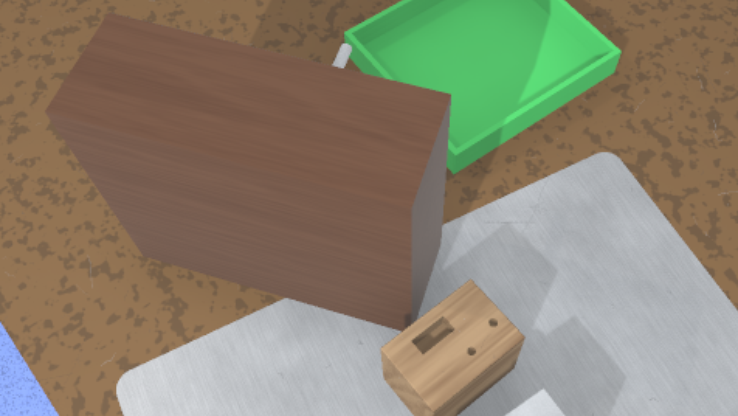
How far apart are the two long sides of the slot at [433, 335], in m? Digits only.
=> 0.010
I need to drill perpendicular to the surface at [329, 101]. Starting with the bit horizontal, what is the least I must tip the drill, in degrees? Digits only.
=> 90
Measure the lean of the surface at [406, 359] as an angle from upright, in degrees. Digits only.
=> 90
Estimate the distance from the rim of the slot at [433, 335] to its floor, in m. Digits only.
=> 0.011
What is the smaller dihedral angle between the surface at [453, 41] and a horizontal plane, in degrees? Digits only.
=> 0
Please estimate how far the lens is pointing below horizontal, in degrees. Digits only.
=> 60
